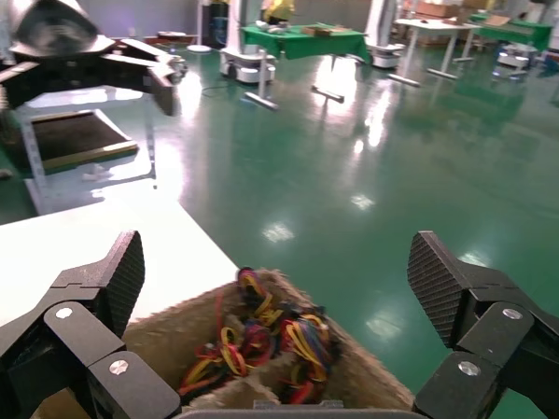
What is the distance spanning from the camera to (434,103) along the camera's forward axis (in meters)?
4.140

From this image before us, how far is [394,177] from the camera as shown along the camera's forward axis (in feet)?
8.899

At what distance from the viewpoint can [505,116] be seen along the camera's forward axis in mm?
3982

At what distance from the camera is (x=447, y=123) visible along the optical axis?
3.666m

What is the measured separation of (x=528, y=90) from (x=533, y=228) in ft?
10.095

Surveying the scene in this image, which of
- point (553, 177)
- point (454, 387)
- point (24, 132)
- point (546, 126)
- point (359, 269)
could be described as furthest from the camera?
point (546, 126)

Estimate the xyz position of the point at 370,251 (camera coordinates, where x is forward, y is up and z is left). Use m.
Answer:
(2.031, -0.207, -0.439)

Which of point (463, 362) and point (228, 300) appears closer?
point (463, 362)

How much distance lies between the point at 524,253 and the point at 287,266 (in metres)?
1.269

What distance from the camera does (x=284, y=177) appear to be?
2.584 metres

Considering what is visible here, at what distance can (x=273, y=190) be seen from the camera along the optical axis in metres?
2.441

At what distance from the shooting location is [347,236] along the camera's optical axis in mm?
2114

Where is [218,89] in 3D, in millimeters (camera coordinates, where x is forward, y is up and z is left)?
(4027, 1194, 609)

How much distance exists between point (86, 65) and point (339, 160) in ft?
8.560

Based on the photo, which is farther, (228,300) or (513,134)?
(513,134)

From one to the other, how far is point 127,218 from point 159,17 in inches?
159.61

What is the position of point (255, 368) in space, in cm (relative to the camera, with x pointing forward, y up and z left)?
(40.5, -16.0, 2.5)

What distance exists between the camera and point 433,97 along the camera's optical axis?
14.085 feet

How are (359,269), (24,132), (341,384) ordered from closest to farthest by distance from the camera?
1. (341,384)
2. (24,132)
3. (359,269)

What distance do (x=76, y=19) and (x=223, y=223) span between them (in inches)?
71.08

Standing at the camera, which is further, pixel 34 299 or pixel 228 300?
pixel 34 299

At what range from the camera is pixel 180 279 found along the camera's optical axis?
86.4 cm

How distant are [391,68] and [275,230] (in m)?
3.732
